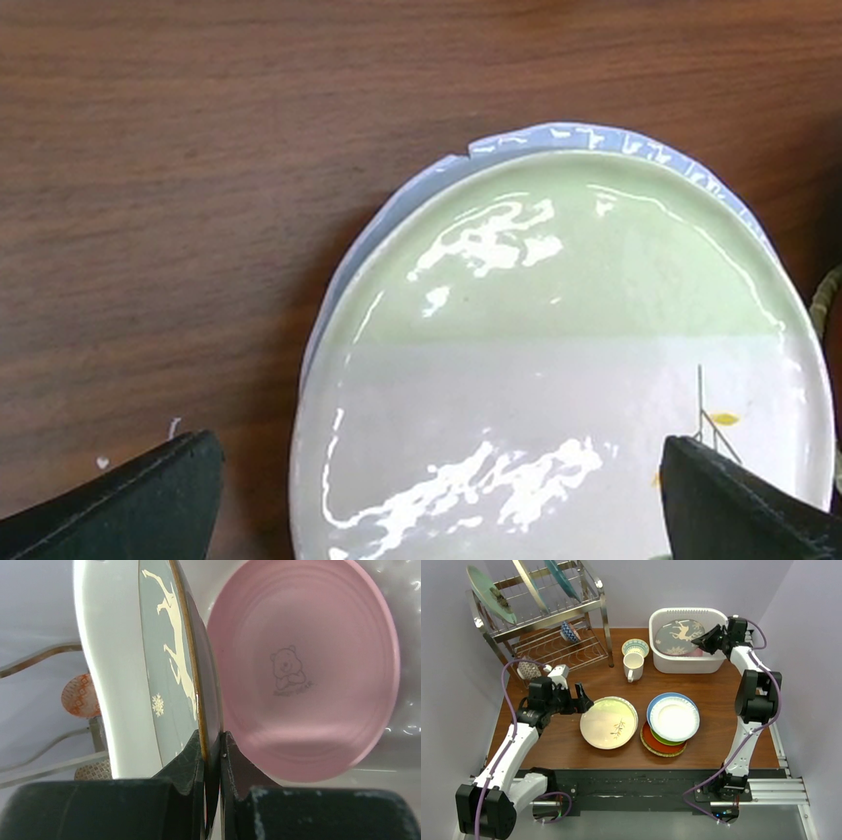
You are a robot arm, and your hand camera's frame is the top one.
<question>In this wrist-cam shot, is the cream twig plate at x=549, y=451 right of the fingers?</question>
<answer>Yes</answer>
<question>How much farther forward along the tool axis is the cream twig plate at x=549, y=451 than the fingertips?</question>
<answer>0.055 metres along the approach axis.</answer>
